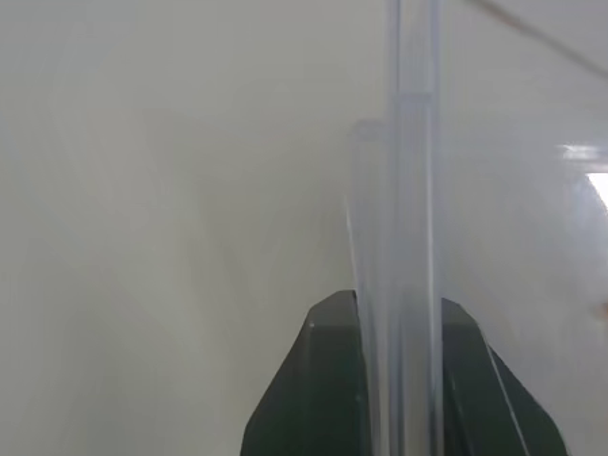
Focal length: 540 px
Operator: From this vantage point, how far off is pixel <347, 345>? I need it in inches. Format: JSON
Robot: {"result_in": 2.8}
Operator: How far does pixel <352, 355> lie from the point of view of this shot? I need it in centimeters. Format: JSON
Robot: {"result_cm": 7.0}
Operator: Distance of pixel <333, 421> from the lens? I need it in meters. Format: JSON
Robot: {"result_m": 0.062}
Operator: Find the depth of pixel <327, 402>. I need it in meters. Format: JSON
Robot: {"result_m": 0.064}
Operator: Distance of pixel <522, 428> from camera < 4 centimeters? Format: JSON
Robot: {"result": false}
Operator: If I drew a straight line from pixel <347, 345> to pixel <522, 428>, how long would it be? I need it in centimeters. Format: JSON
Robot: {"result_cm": 2.4}
